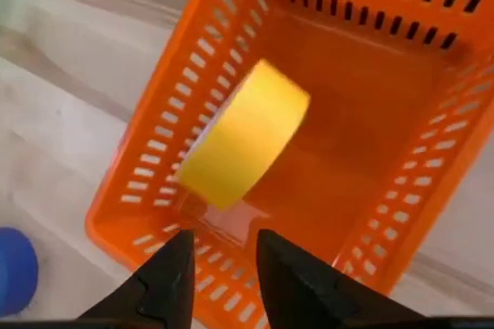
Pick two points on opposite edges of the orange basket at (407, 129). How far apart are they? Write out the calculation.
Real span ~ 11.6 cm
Opposite edges: (171, 34), (444, 208)
Span in the image = sqrt((444 - 171)**2 + (208 - 34)**2) = 324 px
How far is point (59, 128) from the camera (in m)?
0.237
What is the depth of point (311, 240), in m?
0.170
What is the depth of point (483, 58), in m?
0.131
